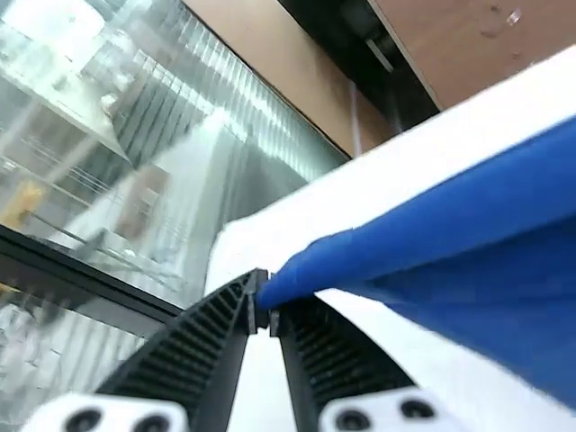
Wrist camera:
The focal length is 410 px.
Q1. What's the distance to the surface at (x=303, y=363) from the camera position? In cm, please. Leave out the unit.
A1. 9.0

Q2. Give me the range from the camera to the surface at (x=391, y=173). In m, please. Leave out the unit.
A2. 0.552

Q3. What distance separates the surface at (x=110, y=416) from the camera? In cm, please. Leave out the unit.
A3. 7.1

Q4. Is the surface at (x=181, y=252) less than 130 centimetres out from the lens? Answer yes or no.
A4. yes

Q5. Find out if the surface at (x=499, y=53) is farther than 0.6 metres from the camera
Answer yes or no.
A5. yes

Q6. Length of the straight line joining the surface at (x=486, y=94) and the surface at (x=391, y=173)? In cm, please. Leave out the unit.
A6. 15.0

